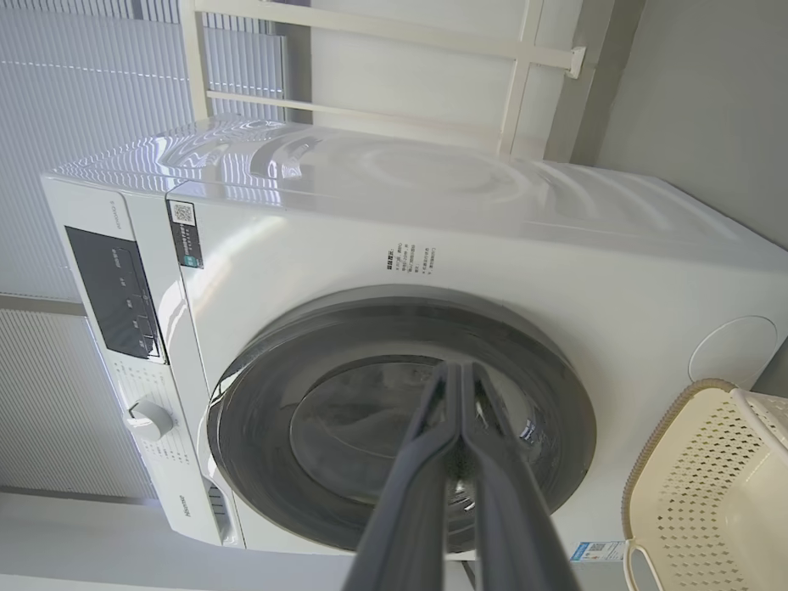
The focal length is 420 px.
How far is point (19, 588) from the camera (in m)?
1.184
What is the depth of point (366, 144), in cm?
62.3
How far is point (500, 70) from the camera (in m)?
1.028
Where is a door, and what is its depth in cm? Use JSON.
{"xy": [260, 425], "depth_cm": 47.4}
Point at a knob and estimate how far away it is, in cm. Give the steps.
Position in the image: (151, 421)
Endpoints: (134, 404), (160, 437)
Size in the image = √((160 - 134)² + (437 - 404)²) = 42 px
Actual size ≈ 5.2 cm
Depth = focal length · actual size / size in the image = 420 · 5.2 / 42 = 52.0 cm
